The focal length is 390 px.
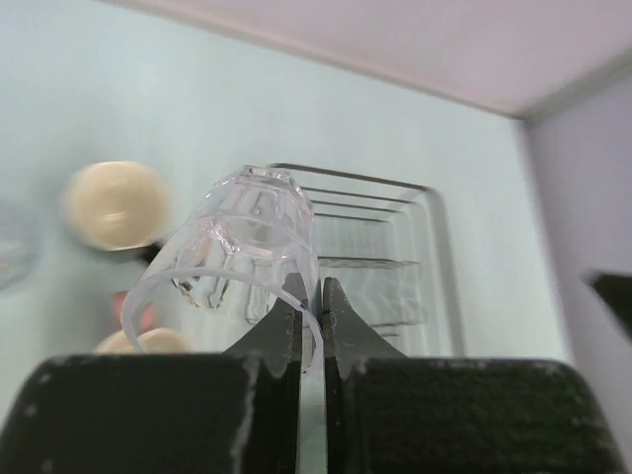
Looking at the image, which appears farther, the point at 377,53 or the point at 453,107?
the point at 453,107

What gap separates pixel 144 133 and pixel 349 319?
46.0 centimetres

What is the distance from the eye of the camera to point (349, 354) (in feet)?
0.25

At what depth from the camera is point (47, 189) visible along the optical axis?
0.41m

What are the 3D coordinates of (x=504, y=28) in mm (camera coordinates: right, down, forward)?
(302, -346, 624)

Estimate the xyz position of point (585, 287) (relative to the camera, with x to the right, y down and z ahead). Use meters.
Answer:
(0.537, 0.096, 0.772)

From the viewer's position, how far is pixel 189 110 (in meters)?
0.51

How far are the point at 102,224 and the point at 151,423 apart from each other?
362mm

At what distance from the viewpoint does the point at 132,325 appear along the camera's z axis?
11.5cm

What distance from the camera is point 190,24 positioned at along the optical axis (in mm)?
544

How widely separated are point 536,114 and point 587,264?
349mm

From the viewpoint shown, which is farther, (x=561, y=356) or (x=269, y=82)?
(x=561, y=356)

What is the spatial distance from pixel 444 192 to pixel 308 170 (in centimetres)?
27.8

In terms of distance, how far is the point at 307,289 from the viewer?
0.374 feet

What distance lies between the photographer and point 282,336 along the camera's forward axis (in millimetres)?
88

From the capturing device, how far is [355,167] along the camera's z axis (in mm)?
612

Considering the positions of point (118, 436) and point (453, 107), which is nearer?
point (118, 436)

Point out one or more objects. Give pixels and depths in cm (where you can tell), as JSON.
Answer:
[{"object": "beige cup", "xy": [116, 203], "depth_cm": 35.5}, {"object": "clear tumbler", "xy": [247, 247]}, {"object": "rack", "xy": [394, 258], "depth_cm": 59.9}]
